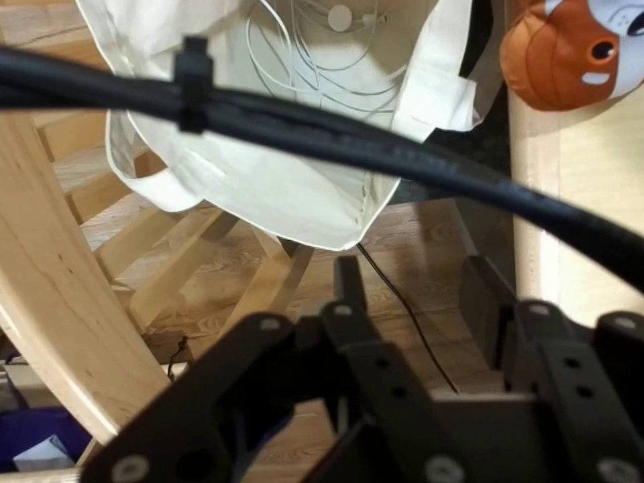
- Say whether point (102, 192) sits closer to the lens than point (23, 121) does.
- no
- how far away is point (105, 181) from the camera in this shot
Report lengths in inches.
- The z-distance from the camera to point (105, 181) is 14.4 inches.
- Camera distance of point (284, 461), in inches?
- The camera is separated from point (284, 461) by 67.5 inches.
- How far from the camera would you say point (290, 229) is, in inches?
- Point (290, 229) lies at roughly 12.9 inches from the camera.
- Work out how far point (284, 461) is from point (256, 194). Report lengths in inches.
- Going straight from point (284, 461) to point (256, 194) covers 62.4 inches.
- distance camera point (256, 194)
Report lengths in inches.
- The depth of point (256, 194) is 13.8 inches.
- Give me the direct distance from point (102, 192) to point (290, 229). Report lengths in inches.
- Point (290, 229) lies at a distance from point (102, 192) of about 5.9 inches.
